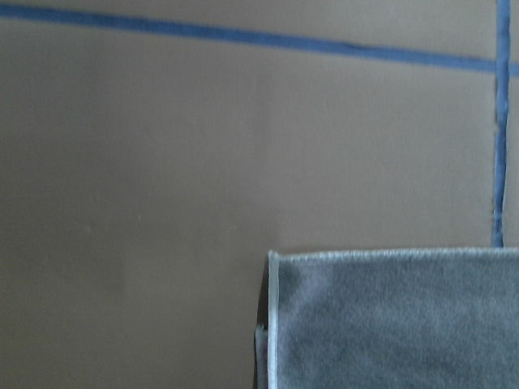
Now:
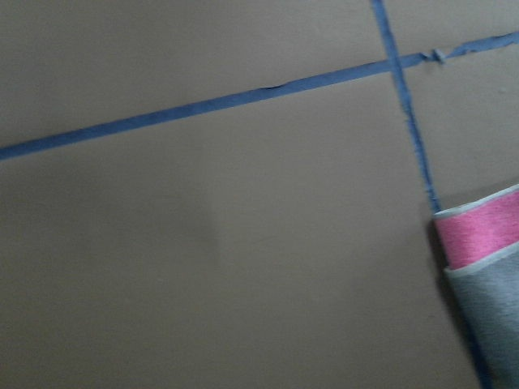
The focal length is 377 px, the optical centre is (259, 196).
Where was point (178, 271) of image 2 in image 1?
[154, 139]
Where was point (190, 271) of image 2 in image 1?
[171, 145]
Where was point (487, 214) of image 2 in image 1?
out of view
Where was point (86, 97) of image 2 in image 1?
out of view
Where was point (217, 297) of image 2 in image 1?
[192, 191]
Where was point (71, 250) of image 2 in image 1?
[27, 55]
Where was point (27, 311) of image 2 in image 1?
out of view
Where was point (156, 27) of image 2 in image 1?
out of view
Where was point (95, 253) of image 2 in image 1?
[56, 72]
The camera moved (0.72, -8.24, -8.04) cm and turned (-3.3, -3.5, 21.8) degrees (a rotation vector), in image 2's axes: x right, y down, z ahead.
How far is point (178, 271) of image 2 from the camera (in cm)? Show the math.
Same point in image 1: (154, 139)
Lens distortion: small
Corrected for the turn = (154, 139) rotated by (3.3, 3.5, -21.8) degrees = (160, 157)
Parallax in y = 157 - 271 = -114 px
Pixels from centre = 157 - 196 = -39 px
Depth = (focal length × move down - pixels from centre × move ahead) / parallax = (377 × (-8.24) - (-39) × (-8.04)) / (-114) = (-3106.48 - 313.56) / (-114) = -3420.04 / (-114) = 30.0 cm
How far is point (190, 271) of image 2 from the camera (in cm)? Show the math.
Same point in image 1: (171, 145)
Lens distortion: small
Corrected for the turn = (171, 145) rotated by (3.3, 3.5, -21.8) degrees = (177, 156)
Parallax in y = 156 - 271 = -115 px
Pixels from centre = 156 - 196 = -40 px
Depth = (focal length × move down - pixels from centre × move ahead) / parallax = (377 × (-8.24) - (-40) × (-8.04)) / (-115) = (-3106.48 - 321.6) / (-115) = -3428.08 / (-115) = 29.8 cm
